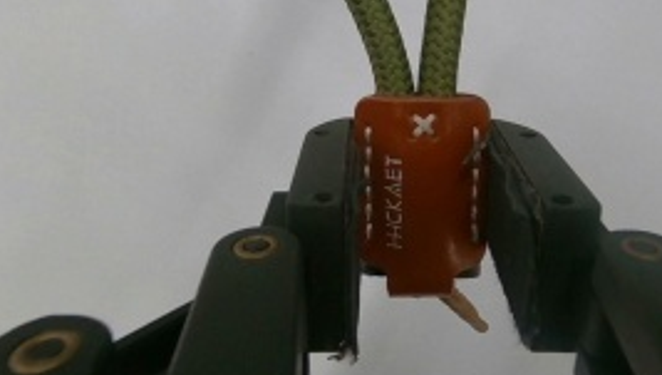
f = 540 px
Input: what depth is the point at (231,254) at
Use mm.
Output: 76 millimetres
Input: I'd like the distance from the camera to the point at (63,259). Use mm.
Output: 256 millimetres
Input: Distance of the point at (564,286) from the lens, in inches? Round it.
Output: 3 inches
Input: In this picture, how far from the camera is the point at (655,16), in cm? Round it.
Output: 25 centimetres
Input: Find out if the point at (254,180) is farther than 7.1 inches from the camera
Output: yes
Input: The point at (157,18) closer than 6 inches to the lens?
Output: no
